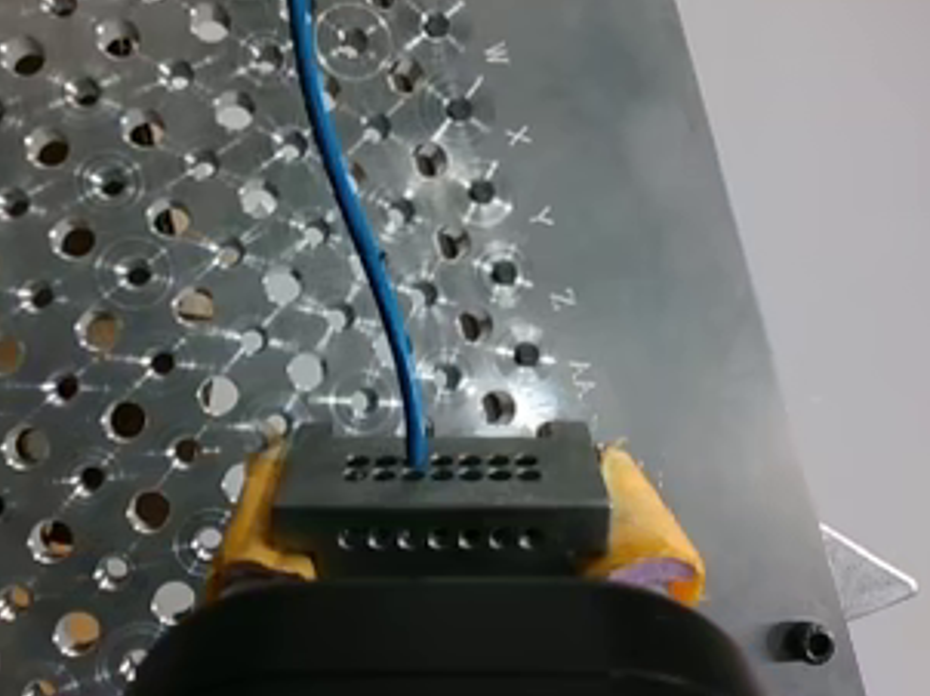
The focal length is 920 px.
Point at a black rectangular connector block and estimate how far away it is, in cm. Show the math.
Position in the image: (500, 512)
Endpoints: (275, 502), (604, 498)
Size in the image = √((604 - 275)² + (502 - 498)²) = 329 px
Actual size ≈ 3.9 cm
Distance from the camera = focal length × actual size / size in the image = 920 × 3.9 / 329 = 10.9 cm
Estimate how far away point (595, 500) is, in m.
0.108
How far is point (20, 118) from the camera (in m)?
0.196
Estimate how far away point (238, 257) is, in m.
0.205
